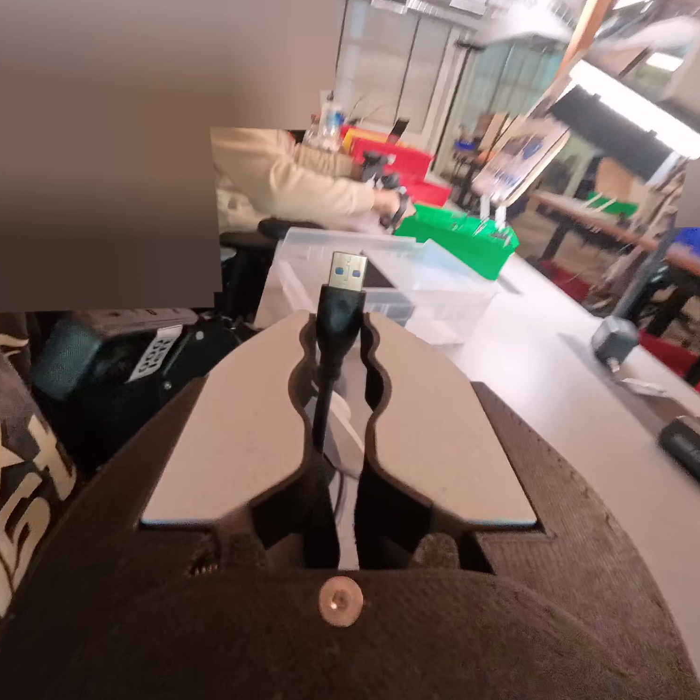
- Along the viewing direction, how far away is the spot at x=447, y=281, in cm? Leave out the unit.
= 69
- how far away is the spot at x=536, y=338 from the camera in this shot
Report lengths in cm. Leave out the unit.
= 72
- Give the depth of the spot at x=502, y=119 relative to the camera. Report lengths in cm. Leave out the unit.
= 333
- How far off is the spot at x=255, y=504 from the spot at x=536, y=338, in cm? Leave out the unit.
= 75
- Is the distance from the camera to the spot at x=255, y=504 greater than the distance to the spot at x=245, y=237?
= nope
- Which lies at a shorter distance from the camera: the spot at x=200, y=509 or the spot at x=635, y=351?
= spot at x=200, y=509
